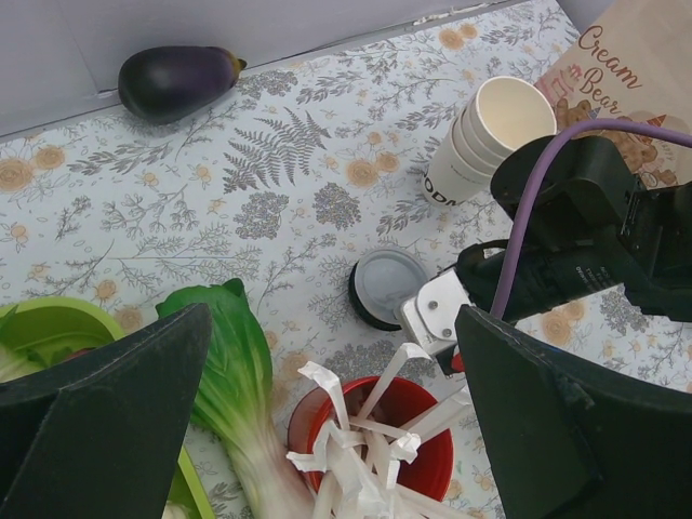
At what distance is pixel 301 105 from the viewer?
0.550m

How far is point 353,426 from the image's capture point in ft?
1.021

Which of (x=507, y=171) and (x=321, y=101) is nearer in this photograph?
(x=507, y=171)

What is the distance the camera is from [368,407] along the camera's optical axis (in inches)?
12.55

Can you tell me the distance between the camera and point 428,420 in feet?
0.947

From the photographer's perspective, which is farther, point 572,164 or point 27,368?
point 27,368

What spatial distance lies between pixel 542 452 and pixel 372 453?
0.190 metres

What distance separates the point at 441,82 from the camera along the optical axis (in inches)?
24.23

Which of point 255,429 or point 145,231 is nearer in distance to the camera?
point 255,429

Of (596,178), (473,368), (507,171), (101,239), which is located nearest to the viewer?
(473,368)

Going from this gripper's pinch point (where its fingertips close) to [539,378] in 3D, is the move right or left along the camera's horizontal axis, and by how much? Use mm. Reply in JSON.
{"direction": "right", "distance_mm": 44}

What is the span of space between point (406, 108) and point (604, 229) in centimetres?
38.6

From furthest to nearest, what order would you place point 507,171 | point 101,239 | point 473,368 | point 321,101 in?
point 321,101 → point 101,239 → point 507,171 → point 473,368

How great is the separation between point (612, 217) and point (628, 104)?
26.2 centimetres

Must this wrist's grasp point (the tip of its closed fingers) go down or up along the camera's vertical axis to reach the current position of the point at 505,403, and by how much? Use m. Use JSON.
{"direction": "down", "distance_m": 0.018}

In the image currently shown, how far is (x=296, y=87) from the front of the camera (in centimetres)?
55.8

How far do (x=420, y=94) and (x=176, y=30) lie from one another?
1.067ft

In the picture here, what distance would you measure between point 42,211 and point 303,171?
0.937 ft

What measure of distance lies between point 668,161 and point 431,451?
1.240 ft

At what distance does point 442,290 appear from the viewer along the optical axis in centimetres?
27.9

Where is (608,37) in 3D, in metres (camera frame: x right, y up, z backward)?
(0.272, 0.227, -0.421)

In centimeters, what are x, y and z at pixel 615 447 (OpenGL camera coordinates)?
(4.4, -2.9, -6.6)

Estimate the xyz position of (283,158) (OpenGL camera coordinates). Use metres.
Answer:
(-0.066, 0.129, -0.521)

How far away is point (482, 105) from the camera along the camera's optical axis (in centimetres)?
41.8

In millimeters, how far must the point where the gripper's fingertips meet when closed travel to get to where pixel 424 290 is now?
143

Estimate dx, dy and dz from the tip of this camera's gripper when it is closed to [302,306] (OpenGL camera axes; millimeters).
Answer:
(-38, -30, -321)

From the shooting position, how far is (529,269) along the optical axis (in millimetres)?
305
